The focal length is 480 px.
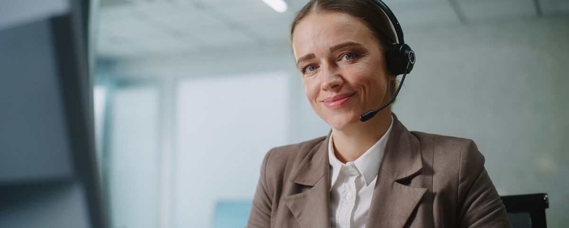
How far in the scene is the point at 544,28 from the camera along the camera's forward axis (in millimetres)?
4168

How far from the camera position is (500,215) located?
2.61ft

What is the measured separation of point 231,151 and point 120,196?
159cm

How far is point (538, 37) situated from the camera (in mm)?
4184

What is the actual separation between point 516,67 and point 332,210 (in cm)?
389

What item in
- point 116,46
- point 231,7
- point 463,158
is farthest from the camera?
point 116,46

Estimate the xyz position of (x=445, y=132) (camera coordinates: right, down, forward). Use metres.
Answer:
(1.49, 0.17, 4.42)

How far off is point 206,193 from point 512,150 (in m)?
3.19

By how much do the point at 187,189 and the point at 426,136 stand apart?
4.89 m

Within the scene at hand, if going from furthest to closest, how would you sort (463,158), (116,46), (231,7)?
(116,46), (231,7), (463,158)

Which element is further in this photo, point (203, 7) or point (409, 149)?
point (203, 7)

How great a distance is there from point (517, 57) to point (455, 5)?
0.81 metres

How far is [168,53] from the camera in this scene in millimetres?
5703

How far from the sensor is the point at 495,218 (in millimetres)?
791

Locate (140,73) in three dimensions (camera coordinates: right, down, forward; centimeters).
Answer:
(-178, -50, 595)

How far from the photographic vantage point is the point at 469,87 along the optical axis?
4.36m

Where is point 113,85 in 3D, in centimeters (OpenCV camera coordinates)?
(-216, -36, 605)

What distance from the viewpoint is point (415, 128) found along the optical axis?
4480mm

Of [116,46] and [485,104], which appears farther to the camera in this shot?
[116,46]

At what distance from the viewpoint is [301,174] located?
3.22 ft

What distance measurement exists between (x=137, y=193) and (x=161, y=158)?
0.53 metres

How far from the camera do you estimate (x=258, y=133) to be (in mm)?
5285

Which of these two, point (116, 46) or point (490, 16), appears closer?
point (490, 16)
